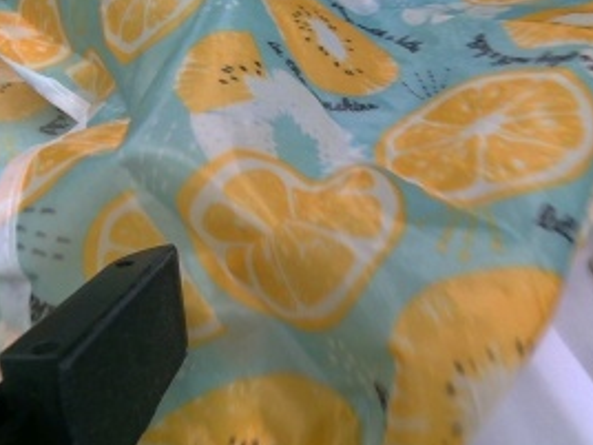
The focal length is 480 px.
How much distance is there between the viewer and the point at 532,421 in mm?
145

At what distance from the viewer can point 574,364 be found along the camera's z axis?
0.159 m

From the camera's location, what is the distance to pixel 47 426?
62mm

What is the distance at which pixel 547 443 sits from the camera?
0.142 metres

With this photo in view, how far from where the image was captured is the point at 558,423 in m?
0.146

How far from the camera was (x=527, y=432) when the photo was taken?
0.468ft

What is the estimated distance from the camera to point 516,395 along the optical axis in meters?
0.150

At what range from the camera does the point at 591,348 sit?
0.538ft

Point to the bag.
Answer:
(324,211)
